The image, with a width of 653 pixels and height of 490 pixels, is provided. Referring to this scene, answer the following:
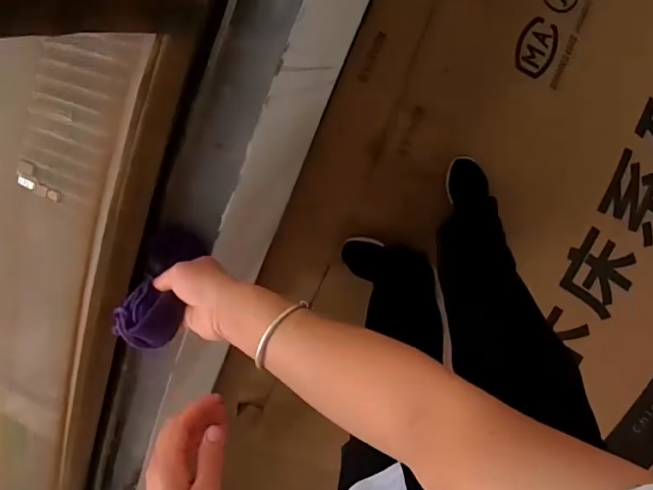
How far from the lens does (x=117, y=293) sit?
53.6 centimetres

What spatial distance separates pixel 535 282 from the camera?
126.3 centimetres

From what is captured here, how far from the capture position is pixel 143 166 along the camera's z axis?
0.480 meters

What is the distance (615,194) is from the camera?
3.785ft

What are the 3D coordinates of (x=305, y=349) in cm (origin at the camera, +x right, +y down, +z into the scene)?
(-1.5, 7.6, 38.1)

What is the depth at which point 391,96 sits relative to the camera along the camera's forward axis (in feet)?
3.756

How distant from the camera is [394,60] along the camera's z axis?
112.5cm

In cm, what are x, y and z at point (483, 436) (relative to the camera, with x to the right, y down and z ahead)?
(9.2, 10.2, 27.5)

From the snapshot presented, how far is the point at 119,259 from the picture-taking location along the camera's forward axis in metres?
0.518

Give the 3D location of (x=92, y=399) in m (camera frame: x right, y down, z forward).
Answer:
(-0.296, 0.189, 0.601)

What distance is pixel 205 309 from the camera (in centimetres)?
45.3

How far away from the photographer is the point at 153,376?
66.6cm

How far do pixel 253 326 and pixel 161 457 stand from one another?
0.129 m
